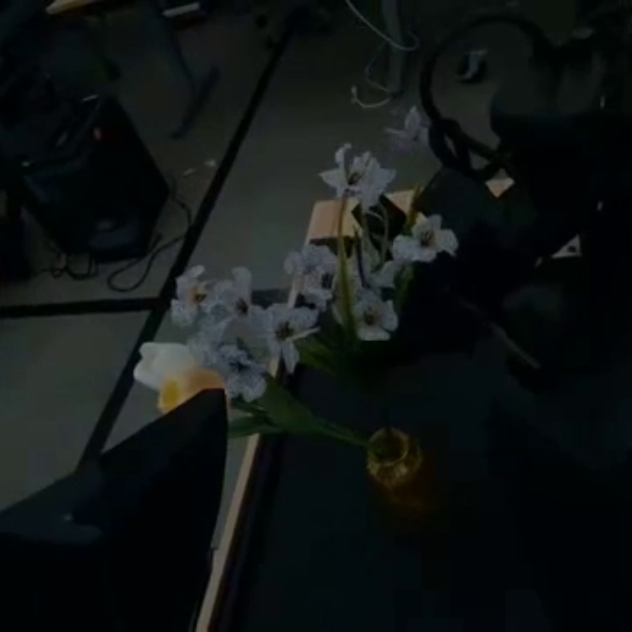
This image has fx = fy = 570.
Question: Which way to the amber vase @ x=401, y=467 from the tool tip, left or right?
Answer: right

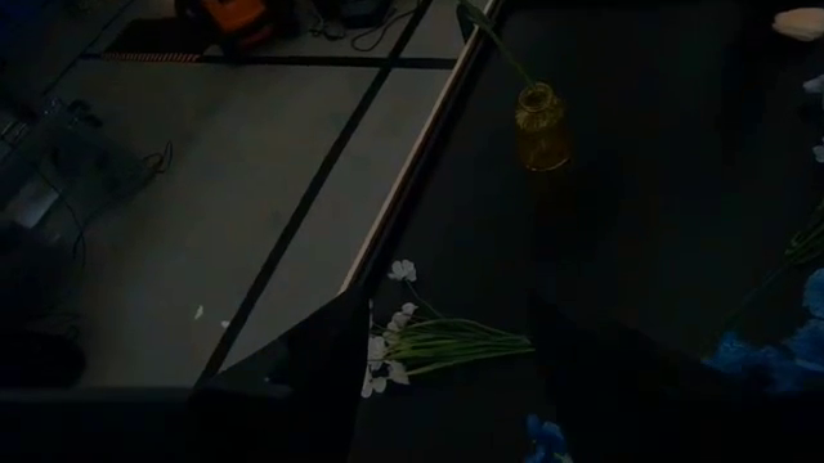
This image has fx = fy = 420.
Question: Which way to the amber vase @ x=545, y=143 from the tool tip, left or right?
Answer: right

